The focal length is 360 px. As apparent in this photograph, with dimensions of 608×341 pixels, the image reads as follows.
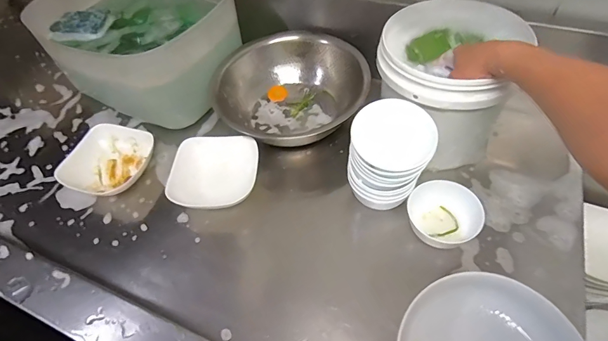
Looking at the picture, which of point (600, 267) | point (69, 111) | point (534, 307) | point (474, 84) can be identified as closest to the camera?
point (534, 307)

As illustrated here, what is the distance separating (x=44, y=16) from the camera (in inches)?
28.88

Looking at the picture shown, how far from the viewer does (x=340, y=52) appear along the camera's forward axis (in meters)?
0.733

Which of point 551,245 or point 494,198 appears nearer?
point 551,245

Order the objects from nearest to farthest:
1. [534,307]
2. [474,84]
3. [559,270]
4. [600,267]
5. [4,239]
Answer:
1. [534,307]
2. [474,84]
3. [559,270]
4. [4,239]
5. [600,267]

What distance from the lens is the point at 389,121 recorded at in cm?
48.3

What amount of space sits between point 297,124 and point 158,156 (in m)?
0.278

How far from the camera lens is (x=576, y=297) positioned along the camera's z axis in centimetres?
50.4

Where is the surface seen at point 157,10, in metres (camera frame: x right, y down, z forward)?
(-0.321, -0.350, 0.788)

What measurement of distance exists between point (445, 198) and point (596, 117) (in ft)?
0.919

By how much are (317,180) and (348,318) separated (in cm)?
26.2

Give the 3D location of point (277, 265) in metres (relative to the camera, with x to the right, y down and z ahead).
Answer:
(-0.045, 0.158, 0.597)

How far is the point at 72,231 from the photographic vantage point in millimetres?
616

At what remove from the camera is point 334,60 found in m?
0.745

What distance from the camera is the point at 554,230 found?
21.67 inches

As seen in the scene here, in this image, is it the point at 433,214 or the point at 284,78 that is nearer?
the point at 433,214

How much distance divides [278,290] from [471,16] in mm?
532

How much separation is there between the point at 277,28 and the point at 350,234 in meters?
0.491

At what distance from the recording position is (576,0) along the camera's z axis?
1.920 ft

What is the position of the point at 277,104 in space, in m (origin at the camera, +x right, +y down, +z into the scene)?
(-0.057, -0.139, 0.765)

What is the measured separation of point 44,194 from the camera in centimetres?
66.5

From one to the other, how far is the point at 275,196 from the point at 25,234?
1.415ft
